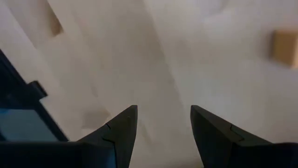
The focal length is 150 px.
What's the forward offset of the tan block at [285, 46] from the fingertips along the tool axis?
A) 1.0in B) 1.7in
B)

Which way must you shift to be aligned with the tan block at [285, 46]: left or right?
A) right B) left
A)

